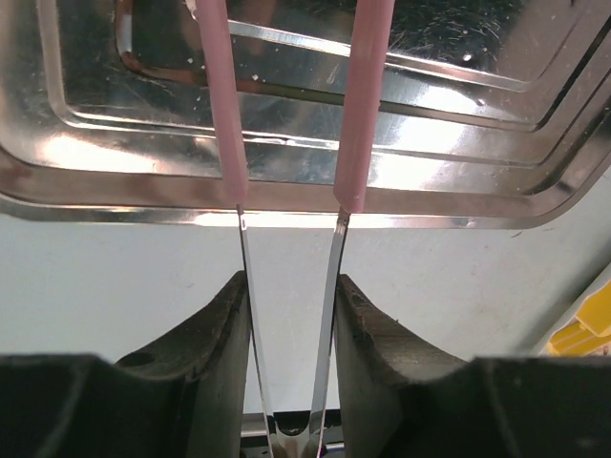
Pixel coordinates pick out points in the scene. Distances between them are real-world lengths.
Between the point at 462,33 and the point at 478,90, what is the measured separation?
0.03 meters

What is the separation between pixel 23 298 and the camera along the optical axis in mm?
205

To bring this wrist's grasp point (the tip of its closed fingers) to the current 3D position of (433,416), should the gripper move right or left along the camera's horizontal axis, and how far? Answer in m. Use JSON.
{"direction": "right", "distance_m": 0.017}

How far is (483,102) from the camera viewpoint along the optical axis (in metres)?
0.21

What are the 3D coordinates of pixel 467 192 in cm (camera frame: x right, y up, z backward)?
(10.0, 2.3, -25.4)

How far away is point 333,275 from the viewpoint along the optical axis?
0.27 metres

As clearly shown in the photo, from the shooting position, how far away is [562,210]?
0.28 metres

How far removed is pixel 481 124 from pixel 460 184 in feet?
0.13

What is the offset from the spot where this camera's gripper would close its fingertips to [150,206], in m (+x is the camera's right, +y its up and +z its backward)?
(-0.066, 0.028, -0.034)

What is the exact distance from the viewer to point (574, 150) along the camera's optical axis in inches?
10.14

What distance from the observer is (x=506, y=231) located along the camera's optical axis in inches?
11.66

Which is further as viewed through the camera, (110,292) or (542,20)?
(110,292)

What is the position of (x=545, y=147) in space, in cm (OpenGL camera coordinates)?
(14.5, 4.9, -24.8)

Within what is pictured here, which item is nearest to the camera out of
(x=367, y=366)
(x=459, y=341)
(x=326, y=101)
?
(x=367, y=366)

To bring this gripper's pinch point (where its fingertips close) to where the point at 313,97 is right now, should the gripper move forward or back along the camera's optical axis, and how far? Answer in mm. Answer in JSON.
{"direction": "forward", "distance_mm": 32}

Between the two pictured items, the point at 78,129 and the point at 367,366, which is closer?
the point at 367,366

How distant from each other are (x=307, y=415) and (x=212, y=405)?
37.9 centimetres

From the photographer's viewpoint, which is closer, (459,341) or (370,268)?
(370,268)

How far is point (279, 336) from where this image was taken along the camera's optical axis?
29.8 centimetres

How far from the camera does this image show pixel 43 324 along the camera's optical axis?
222 mm

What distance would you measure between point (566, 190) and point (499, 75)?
0.11 meters

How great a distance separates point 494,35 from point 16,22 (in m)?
0.19

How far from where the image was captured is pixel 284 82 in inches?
6.79

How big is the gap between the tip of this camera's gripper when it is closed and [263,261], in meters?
0.09

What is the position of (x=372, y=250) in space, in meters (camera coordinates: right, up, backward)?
(0.043, -0.014, -0.264)

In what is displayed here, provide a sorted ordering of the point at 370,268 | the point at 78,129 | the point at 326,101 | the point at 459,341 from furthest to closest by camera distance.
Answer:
the point at 459,341 > the point at 370,268 > the point at 326,101 > the point at 78,129
